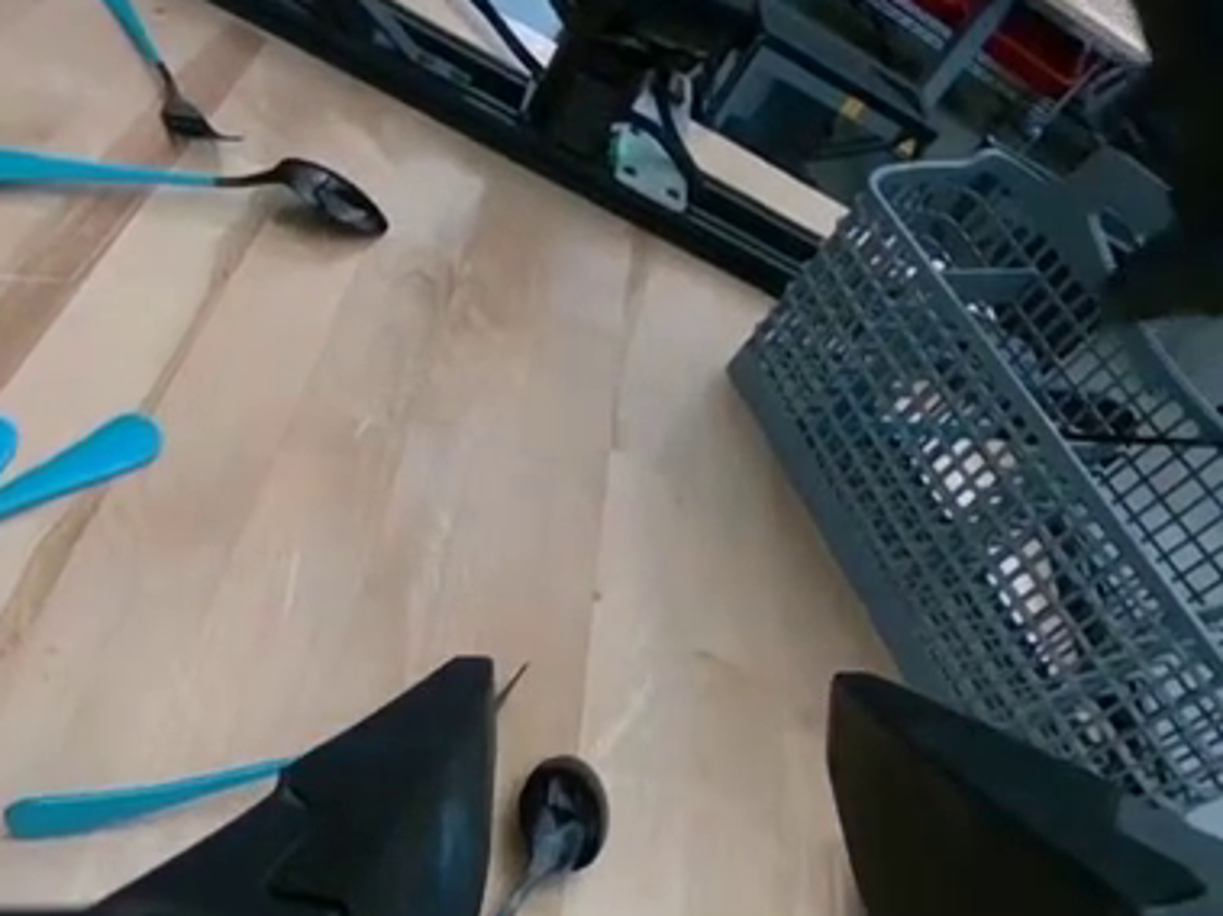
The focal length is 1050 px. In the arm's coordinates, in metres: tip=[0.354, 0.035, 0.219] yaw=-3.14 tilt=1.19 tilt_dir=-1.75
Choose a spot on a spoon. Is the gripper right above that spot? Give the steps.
Spoon: at (553, 804)
Spot straight below the gripper: below the image
Offset right in the image ≈ 0.082 m
Offset up in the image ≈ 0.120 m
Image right, in the arm's axes = (cos(yaw), sin(yaw)) = (cos(-3.14), sin(-3.14)) = (-1.000, -0.002)
Image up, in the arm's axes = (-sin(yaw), cos(yaw)) = (0.002, -1.000)
Move = offset right × image right + offset up × image up = 0.082 × (-1.000, -0.002) + 0.120 × (0.002, -1.000) = (-0.082, -0.120) m
Target = tip + move = (0.354, 0.035) + (-0.082, -0.120) = (0.272, -0.085) m
Length of the move = √((-0.082)² + (-0.120)²) = 0.145 m
Lined up (within 0.02 m)? 0.145 ≥ 0.02, so no
